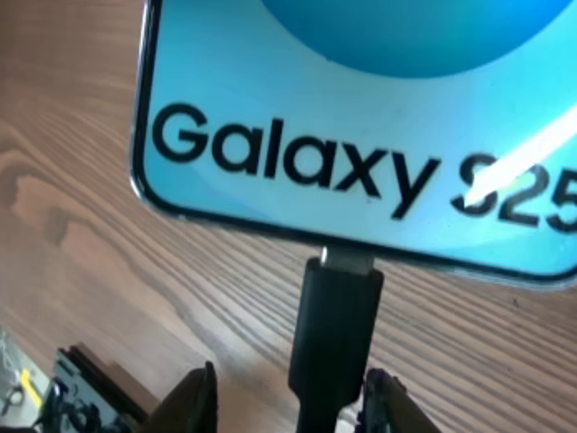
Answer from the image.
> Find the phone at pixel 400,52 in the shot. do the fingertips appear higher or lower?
lower
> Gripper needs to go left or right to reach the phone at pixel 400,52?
right
